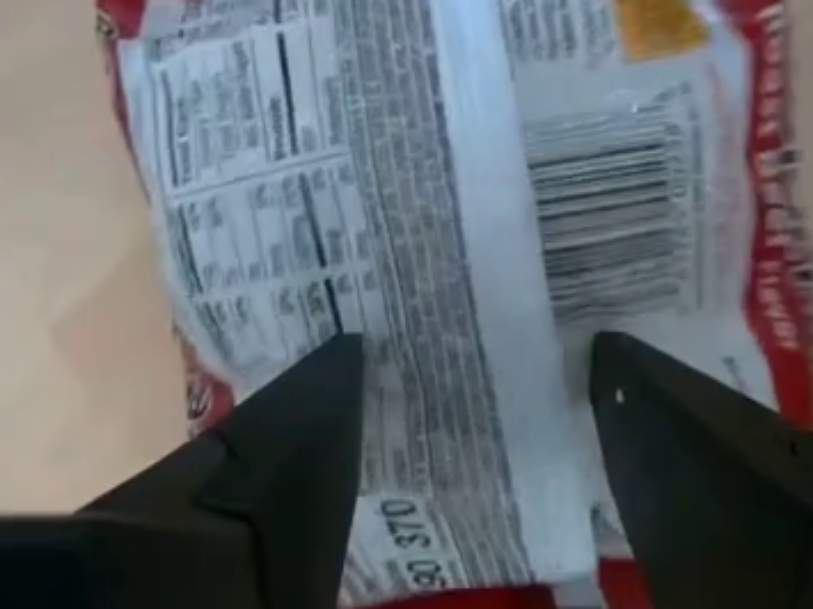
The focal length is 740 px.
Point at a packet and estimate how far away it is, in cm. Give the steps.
Pixel: (450, 81)
Opposite edges: (172, 306), (792, 182)
Size in pixels = sqrt((792 - 172)**2 + (306 - 182)**2) = 632 px
True size ~ 10.4 cm
Depth = focal length * true size / size in pixels = 740 * 10.4 / 632 = 12.2 cm
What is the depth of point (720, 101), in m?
0.113
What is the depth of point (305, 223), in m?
0.113
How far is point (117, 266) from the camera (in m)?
0.156
